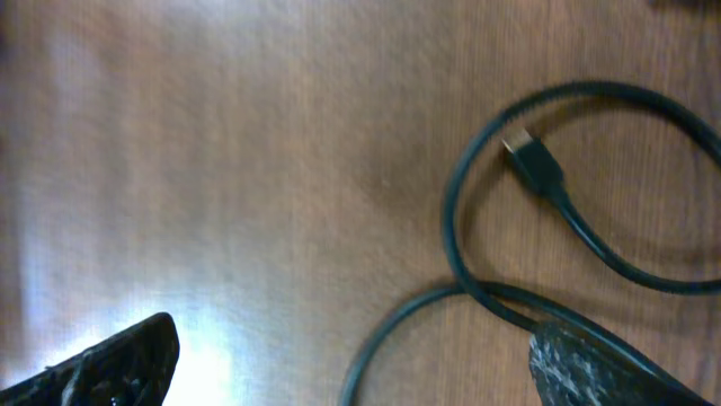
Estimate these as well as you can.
Need the farther of point (567, 380) and point (480, 303) from the camera.
Point (480, 303).
In this picture, how far from the camera is point (527, 220)?
6.3 inches.
So how far away from us is point (109, 42) in this picture?
6.4 inches.
distance camera point (508, 222)
6.3 inches.
I'd like the distance from the camera to point (673, 338).
6.3 inches.
Point (302, 364) closer than 5 inches to the lens?
No.
